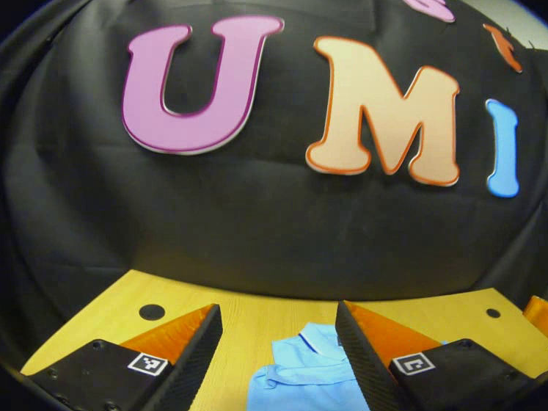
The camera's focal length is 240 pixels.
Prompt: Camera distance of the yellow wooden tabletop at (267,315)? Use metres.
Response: 0.403 m.

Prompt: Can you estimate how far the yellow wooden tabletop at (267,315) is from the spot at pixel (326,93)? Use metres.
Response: 0.458 m.

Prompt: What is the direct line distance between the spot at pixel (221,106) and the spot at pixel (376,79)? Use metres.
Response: 0.266 m.

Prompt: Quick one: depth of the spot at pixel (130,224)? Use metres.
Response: 0.412 m.

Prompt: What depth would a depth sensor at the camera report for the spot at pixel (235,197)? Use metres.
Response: 0.386 m.

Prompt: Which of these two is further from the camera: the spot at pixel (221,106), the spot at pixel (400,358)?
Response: The spot at pixel (221,106).

